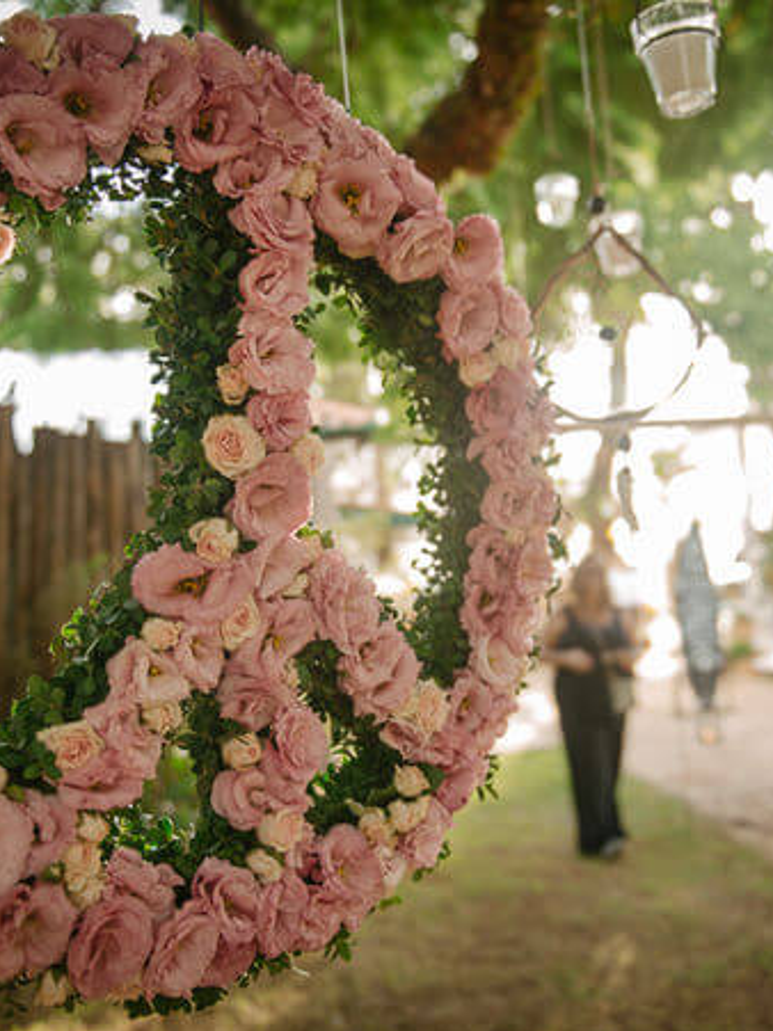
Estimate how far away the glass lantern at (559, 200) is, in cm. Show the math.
Edge pixels: (556, 172), (556, 228)
True span ~ 26.6 cm
Span in pixels = 228 - 172 = 56 px
Focal length ~ 870 px
Depth = focal length * true span / span in pixels = 870 * 26.6 / 56 = 413.2 cm
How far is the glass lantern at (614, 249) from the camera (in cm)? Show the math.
Edge pixels: (593, 217), (626, 277)
True span ~ 21.6 cm
Span in pixels = sqrt((626 - 593)**2 + (277 - 217)**2) = 68 px
Depth = focal length * true span / span in pixels = 870 * 21.6 / 68 = 276.4 cm
